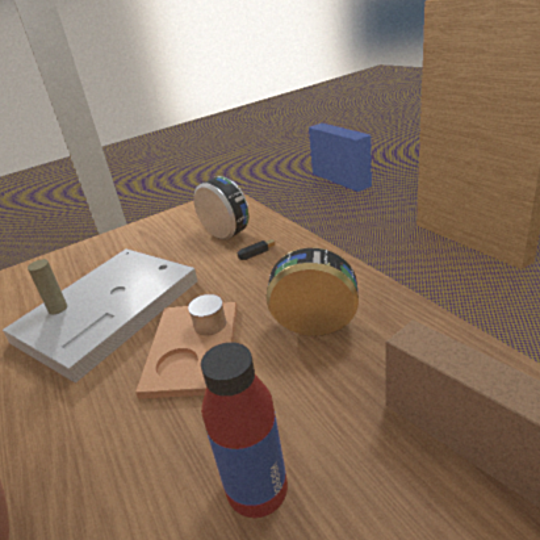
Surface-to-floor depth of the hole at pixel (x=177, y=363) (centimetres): 0.6 cm
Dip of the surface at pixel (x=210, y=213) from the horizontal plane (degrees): 90 deg
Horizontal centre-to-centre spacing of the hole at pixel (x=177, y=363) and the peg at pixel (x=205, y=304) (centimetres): 5.9 cm
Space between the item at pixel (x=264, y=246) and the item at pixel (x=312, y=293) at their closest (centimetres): 12.7 cm
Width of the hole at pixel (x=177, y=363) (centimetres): 4.1 cm
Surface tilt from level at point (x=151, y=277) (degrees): 0 deg
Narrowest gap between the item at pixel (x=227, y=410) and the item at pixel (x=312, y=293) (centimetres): 13.0 cm
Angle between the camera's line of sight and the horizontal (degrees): 33 deg
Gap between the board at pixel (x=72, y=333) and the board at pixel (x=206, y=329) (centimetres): 0.8 cm
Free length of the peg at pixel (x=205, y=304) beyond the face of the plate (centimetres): 2.6 cm
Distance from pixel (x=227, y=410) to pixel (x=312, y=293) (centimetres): 17.8 cm
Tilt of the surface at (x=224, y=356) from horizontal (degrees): 0 deg
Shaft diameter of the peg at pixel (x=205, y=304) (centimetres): 3.4 cm
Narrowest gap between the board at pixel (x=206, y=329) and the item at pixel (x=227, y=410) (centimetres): 6.8 cm
